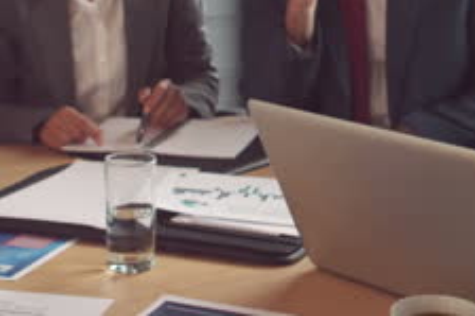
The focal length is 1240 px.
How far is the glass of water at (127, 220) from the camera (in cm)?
146.0
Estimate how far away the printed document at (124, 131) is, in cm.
197.0
